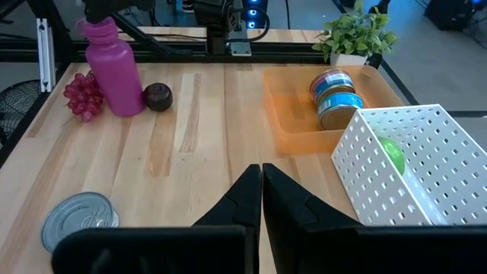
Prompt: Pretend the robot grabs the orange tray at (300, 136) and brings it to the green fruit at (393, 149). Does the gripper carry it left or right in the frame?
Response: right

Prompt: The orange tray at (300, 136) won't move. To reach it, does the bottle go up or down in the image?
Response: down

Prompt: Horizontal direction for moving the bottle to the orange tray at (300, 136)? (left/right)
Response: right

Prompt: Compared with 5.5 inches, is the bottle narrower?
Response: yep

